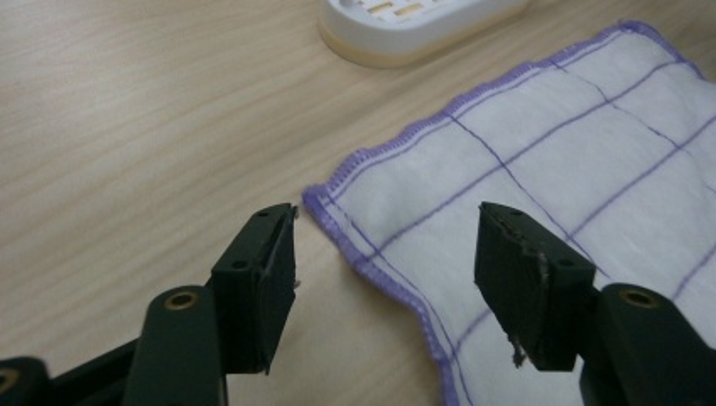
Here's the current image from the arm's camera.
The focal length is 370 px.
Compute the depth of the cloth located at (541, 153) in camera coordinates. 18.9 cm
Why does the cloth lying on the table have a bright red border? The border of the cloth is purple, not red.
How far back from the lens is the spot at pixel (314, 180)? 16.4 cm
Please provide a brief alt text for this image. Robot gripper above a stitched cloth on a wooden surface
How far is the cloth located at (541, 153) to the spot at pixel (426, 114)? 6.3 cm
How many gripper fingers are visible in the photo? Two gripper fingers are visible.
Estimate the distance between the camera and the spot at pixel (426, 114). 19.3 cm
